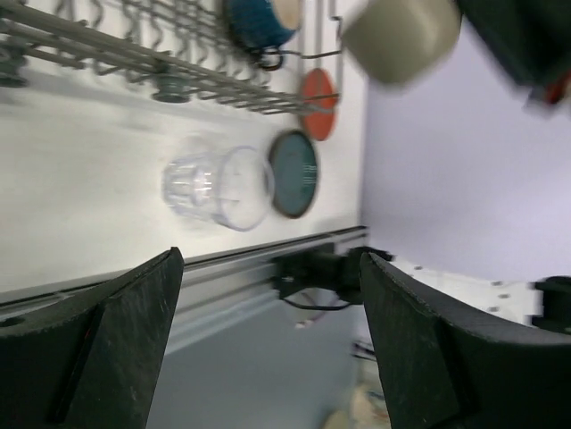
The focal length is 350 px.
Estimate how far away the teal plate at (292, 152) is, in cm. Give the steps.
True span: about 13.9 cm
Edge pixels: (290, 130), (298, 217)
Span in pixels = sqrt((298 - 290)^2 + (217 - 130)^2) = 87 px
Depth = focal length * true span / span in pixels = 350 * 13.9 / 87 = 55.9 cm
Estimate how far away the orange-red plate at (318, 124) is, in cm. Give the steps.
True span: about 11.7 cm
Edge pixels: (318, 139), (320, 68)
Span in pixels = sqrt((320 - 318)^2 + (139 - 68)^2) = 71 px
Depth = focal length * true span / span in pixels = 350 * 11.7 / 71 = 57.7 cm
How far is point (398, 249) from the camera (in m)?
0.829
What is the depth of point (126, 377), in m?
0.098
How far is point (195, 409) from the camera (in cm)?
42.9
